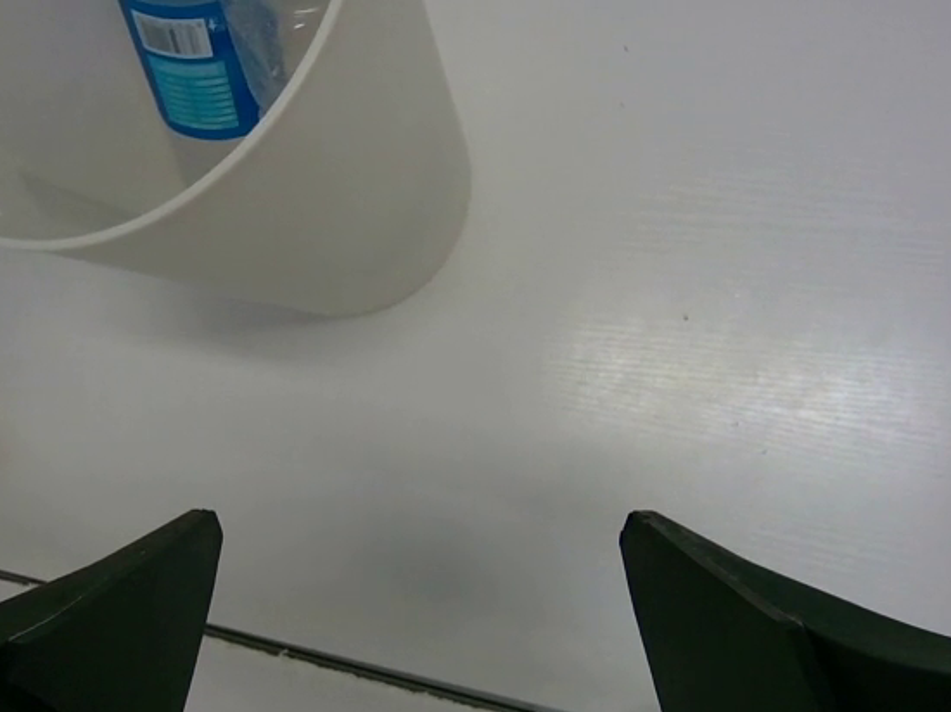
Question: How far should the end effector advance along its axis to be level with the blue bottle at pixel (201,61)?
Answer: 21.8 centimeters

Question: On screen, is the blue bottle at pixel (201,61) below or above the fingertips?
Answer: above

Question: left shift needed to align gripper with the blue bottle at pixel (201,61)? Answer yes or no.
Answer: yes

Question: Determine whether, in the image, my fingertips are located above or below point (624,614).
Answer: above

